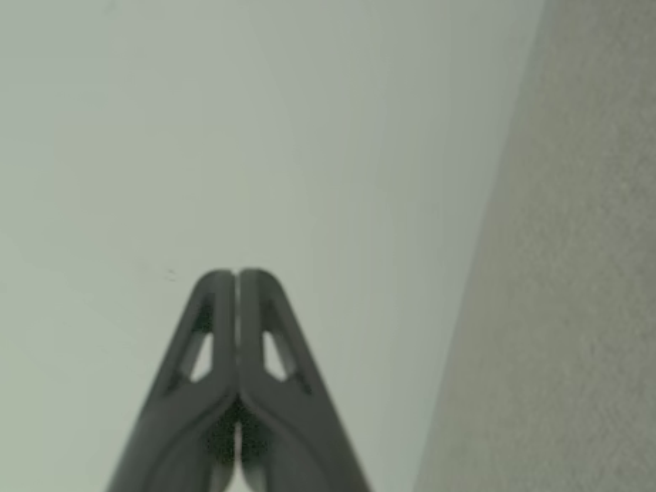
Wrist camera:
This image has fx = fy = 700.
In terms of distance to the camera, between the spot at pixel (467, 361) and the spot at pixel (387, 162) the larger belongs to the spot at pixel (387, 162).
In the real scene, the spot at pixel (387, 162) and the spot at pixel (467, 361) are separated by 217 millimeters, point to point.
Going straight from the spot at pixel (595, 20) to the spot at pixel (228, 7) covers 331 millimeters.
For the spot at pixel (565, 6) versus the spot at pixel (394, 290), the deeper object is the spot at pixel (394, 290).
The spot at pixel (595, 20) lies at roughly 279 millimeters from the camera.
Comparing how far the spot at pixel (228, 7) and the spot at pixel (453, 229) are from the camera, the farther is the spot at pixel (453, 229).
